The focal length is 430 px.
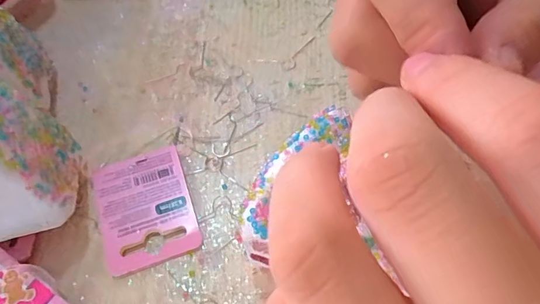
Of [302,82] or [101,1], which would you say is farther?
[101,1]

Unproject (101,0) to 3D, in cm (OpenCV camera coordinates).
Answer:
(-12.1, -10.9, 30.8)

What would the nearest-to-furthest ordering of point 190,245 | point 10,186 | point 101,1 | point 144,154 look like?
1. point 10,186
2. point 190,245
3. point 144,154
4. point 101,1

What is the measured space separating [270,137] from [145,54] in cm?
10.6

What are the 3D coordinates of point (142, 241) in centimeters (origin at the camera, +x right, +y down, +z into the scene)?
(-6.0, 4.2, 20.2)

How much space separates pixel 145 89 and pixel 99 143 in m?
0.044

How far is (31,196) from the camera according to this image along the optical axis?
0.181m

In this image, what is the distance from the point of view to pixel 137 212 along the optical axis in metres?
0.209

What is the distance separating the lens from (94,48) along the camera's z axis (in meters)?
0.282

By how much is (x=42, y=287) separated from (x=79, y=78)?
0.136 metres

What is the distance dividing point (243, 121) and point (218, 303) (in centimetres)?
10.1

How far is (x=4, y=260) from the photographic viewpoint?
0.624 ft

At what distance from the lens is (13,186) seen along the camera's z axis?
17.6 cm

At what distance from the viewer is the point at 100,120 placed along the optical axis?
9.85 inches

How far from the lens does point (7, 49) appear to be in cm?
22.8

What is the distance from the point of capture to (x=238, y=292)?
0.619ft

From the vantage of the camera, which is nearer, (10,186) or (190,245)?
(10,186)

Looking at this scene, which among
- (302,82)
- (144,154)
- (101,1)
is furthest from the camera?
(101,1)

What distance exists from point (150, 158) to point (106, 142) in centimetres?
3.3

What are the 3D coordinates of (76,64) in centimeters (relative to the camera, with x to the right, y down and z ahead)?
(-12.5, -5.7, 27.5)

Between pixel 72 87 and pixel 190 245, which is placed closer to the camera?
pixel 190 245

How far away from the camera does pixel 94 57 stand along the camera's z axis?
276mm

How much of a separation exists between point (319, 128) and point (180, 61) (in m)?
0.136
